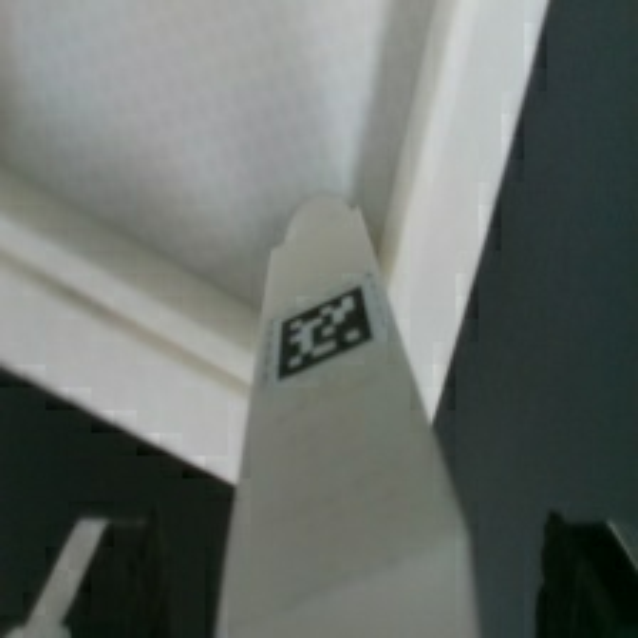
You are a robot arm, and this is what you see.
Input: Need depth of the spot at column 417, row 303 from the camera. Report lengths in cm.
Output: 15.5
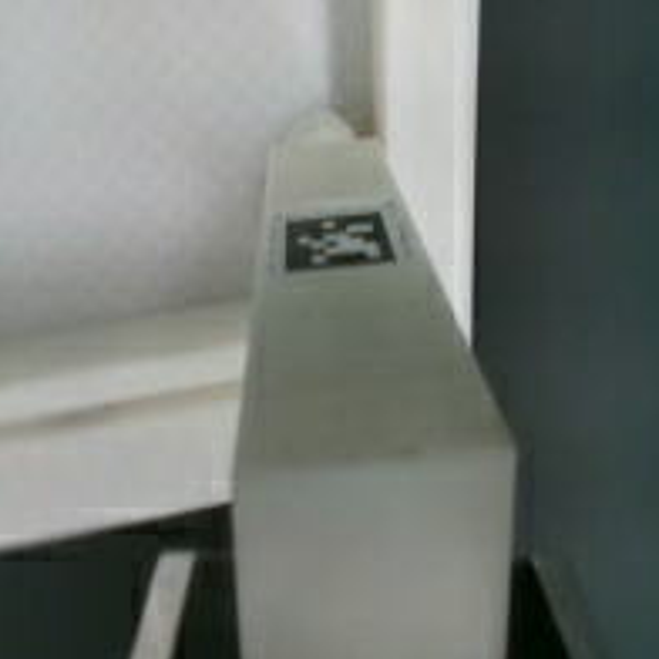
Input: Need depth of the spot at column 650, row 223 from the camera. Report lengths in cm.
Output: 19.7
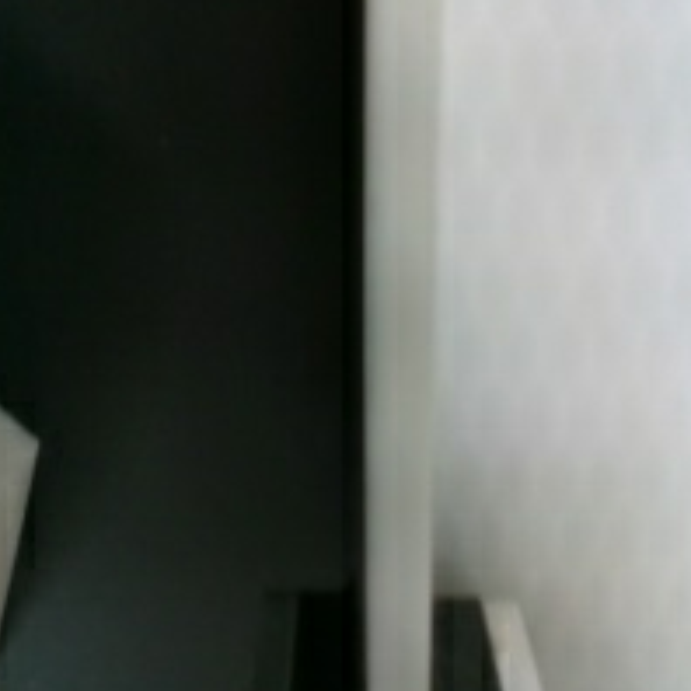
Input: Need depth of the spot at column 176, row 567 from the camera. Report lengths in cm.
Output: 10.0
